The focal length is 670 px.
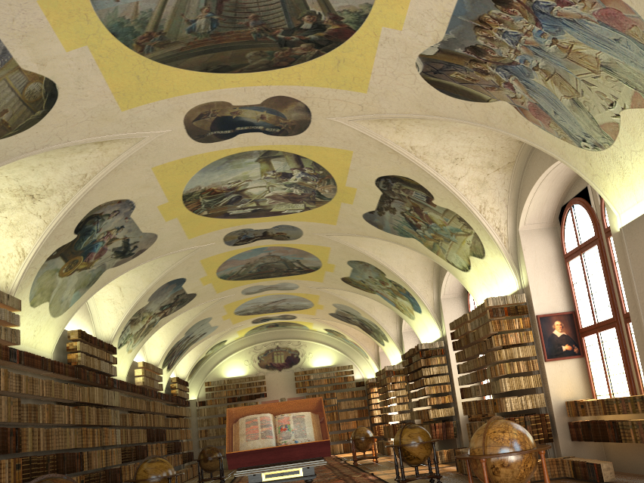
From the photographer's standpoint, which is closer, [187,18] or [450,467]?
[187,18]

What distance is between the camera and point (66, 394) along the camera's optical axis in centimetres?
1600

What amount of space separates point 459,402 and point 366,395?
17841 millimetres

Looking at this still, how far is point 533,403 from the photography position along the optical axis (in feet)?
44.8

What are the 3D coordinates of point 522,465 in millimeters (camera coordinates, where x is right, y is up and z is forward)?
(2558, -2853, 8367)

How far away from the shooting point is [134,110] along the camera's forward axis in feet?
38.5

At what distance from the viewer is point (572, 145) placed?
10.3 m

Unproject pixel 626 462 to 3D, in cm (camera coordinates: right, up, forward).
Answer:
(587, -426, 1258)

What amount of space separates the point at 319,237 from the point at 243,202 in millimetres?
3978

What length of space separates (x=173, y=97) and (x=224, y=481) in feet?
58.9

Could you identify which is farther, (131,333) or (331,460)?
(331,460)

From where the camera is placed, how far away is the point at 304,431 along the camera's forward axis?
322 inches

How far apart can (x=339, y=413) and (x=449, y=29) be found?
30.7 meters

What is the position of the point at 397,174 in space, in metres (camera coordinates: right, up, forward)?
(1.69, 1.49, 14.91)

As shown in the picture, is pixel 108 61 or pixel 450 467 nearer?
pixel 108 61

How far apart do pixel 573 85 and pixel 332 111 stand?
479cm

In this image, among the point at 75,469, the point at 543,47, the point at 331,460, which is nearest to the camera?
the point at 543,47

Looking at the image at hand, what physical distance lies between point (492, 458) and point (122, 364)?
17910mm

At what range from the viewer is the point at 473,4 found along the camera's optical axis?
354 inches

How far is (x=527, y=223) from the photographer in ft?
48.0

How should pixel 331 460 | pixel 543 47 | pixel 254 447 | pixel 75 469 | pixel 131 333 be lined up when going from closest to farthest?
pixel 254 447 < pixel 543 47 < pixel 75 469 < pixel 131 333 < pixel 331 460

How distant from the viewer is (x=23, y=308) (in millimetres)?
14647

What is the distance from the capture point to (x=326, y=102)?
12.5 meters
